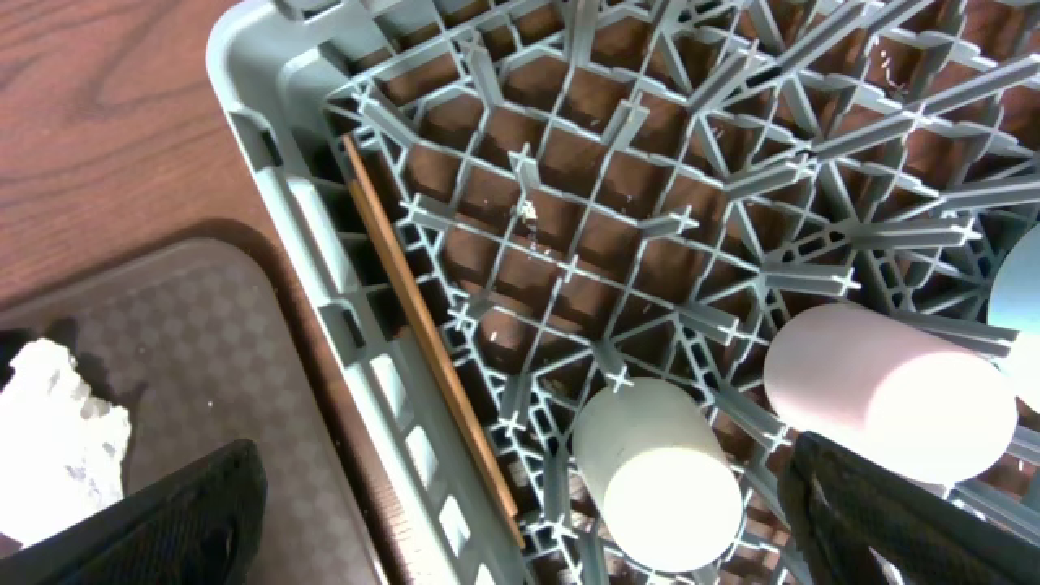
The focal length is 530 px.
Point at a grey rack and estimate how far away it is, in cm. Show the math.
Location: (842, 221)
Edges: (307, 292), (987, 292)
Span in pixels = 987 - 307 = 680 px
Actual span ~ 35.2 cm
Distance from the camera = focal length * actual span / span in pixels = 530 * 35.2 / 680 = 27.4 cm
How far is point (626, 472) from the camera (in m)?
0.222
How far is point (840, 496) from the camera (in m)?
0.079
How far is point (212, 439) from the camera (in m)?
0.344
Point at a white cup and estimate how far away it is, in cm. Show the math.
Location: (662, 486)
Edges: (597, 506), (717, 445)
Span in pixels = sqrt((717 - 597)**2 + (506 - 445)**2) = 135 px
Actual span ~ 5.9 cm
Distance from the camera = focal length * actual span / span in pixels = 530 * 5.9 / 135 = 23.2 cm
